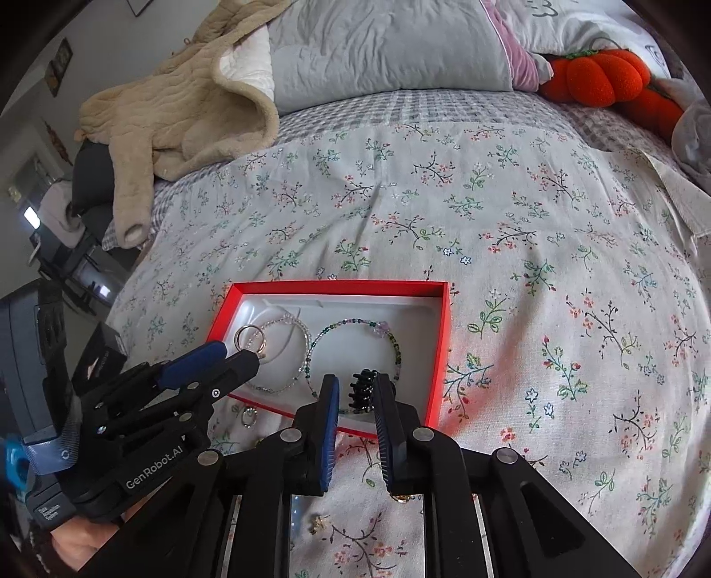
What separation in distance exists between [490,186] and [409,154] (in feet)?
0.376

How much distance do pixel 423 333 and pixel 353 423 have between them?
0.213 feet

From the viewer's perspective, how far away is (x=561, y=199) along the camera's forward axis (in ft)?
0.777

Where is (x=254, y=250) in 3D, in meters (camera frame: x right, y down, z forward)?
(-0.130, -0.080, 0.325)

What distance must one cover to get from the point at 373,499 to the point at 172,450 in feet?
0.424

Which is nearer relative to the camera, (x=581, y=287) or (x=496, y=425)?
(x=496, y=425)

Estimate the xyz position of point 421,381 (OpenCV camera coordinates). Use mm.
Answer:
(35, 37, 143)

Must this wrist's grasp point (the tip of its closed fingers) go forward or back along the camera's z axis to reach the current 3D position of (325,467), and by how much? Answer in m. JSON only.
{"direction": "back", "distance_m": 0.061}

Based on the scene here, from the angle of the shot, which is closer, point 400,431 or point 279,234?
point 400,431

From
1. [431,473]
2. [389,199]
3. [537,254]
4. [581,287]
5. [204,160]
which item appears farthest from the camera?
[204,160]

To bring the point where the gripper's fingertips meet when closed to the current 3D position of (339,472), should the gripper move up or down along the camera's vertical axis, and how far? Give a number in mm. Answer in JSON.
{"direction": "down", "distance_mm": 70}

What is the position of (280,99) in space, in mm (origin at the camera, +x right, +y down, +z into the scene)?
(-192, -539, 517)

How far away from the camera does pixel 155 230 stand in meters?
0.611

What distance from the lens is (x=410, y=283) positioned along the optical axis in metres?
0.160

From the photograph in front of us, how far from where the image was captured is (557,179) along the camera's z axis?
239mm

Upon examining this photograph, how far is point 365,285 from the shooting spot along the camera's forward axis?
0.174m

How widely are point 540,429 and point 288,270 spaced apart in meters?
0.266

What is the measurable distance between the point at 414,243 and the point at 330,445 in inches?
8.14

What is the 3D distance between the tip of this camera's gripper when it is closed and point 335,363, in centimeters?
4.6

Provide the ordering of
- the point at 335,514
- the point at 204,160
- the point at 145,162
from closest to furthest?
1. the point at 335,514
2. the point at 204,160
3. the point at 145,162

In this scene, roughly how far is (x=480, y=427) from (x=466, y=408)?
17mm

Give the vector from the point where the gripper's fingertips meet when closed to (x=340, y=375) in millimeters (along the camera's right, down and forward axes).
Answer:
(-11, 1, 37)

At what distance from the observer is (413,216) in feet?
0.905

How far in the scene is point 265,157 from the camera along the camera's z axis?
0.396 m

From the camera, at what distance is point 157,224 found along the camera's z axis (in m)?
0.590

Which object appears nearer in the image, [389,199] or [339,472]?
[339,472]

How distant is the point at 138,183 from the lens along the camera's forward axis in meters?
0.580
